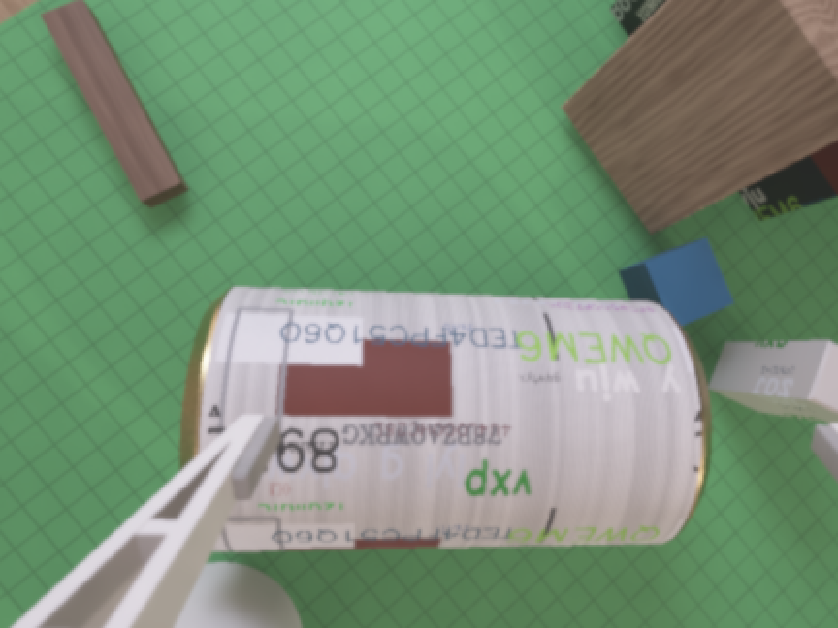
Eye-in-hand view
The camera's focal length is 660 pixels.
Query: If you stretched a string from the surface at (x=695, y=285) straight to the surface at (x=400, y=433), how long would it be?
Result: Roughly 0.110 m
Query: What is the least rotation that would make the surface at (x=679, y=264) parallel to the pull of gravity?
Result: Roughly 90 degrees
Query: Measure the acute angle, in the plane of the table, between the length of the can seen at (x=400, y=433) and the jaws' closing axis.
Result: Roughly 1 degree
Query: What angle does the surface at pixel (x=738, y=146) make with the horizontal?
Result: Roughly 75 degrees
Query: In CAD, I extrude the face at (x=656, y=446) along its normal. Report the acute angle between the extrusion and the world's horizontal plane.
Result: Roughly 85 degrees
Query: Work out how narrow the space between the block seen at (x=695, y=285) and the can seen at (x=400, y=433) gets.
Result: Roughly 0.008 m
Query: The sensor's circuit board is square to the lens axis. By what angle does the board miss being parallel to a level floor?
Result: Roughly 5 degrees
